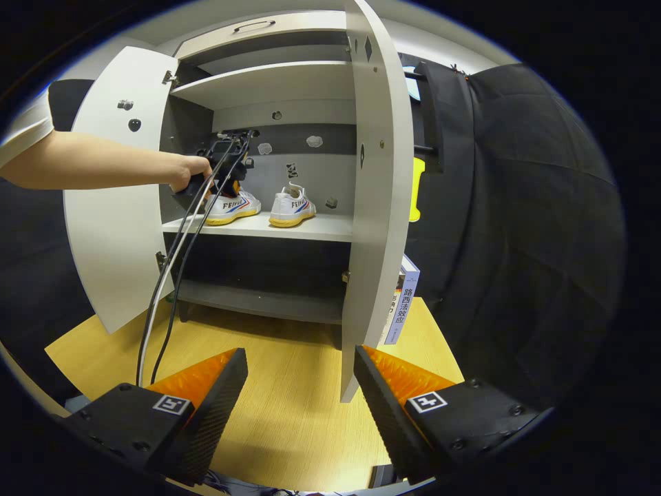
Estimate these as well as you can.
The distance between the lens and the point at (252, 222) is 480 mm.
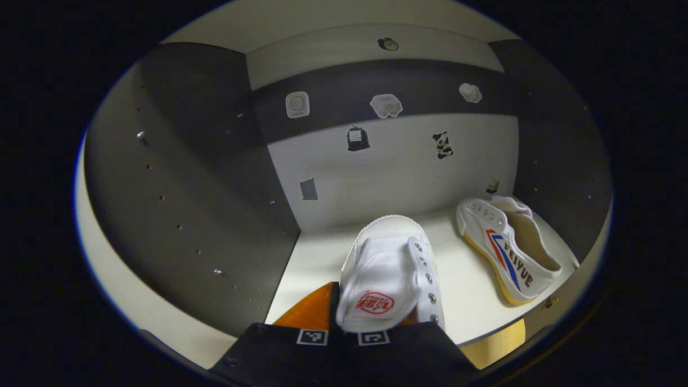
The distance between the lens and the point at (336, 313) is 86 mm.
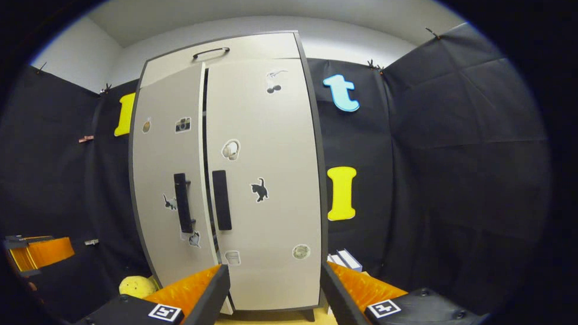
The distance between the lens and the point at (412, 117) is 812 mm.
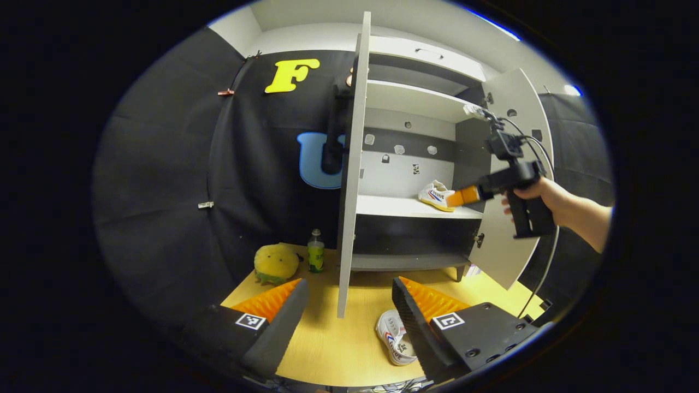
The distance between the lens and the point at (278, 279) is 492 mm.
